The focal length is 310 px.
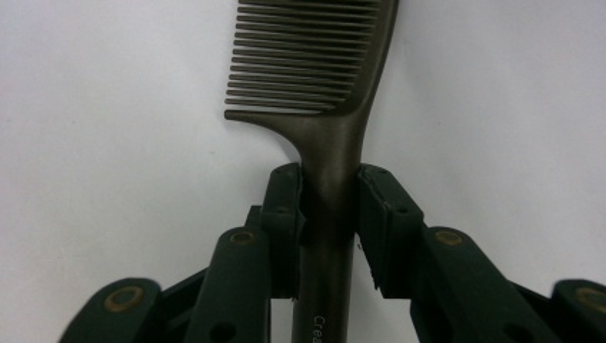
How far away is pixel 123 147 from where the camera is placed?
105 mm

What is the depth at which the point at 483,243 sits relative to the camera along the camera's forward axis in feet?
0.39

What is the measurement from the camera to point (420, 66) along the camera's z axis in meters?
0.11

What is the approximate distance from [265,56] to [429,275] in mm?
68

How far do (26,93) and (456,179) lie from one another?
151 millimetres

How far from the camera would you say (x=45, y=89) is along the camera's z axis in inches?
3.99

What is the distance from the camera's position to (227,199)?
11.0cm

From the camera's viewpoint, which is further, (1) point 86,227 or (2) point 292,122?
(1) point 86,227

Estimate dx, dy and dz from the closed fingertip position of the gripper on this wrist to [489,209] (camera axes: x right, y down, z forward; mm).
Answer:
(62, 8, 5)

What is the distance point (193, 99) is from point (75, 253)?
6.9 centimetres

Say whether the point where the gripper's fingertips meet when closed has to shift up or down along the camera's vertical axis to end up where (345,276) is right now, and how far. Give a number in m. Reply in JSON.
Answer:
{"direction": "down", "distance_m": 0.023}

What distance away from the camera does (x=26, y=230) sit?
0.348 ft

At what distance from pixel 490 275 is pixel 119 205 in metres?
0.11

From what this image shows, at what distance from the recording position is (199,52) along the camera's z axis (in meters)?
0.10

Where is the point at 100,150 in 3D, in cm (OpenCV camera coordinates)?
(-6.8, -0.7, 10.5)

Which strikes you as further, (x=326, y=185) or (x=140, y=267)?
(x=140, y=267)

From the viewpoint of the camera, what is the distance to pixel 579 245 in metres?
0.12

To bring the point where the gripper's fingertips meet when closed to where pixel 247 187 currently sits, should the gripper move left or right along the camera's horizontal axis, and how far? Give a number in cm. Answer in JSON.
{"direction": "left", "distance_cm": 2.8}

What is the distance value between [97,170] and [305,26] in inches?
3.29

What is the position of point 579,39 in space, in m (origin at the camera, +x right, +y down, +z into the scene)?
(0.100, -0.048, 0.112)

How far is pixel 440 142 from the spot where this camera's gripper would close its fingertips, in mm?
45

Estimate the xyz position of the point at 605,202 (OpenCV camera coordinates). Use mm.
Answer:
(118, 12, 120)

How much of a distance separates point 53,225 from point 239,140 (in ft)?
0.23

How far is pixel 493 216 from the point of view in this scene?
0.387ft
